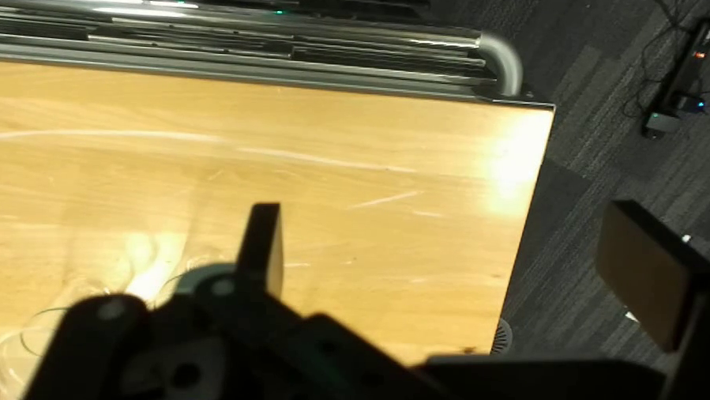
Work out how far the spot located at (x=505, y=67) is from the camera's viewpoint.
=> 55.8 centimetres
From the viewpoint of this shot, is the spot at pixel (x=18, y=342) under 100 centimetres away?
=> yes
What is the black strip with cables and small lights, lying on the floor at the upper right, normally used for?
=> It looks like a power strip, which is normally used to supply electricity to several devices.
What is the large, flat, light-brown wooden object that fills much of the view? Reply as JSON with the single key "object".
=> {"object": "table"}
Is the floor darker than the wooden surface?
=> Yes, it's darker.
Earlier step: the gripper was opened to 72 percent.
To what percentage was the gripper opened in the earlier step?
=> The gripper was opened to 72 percent.
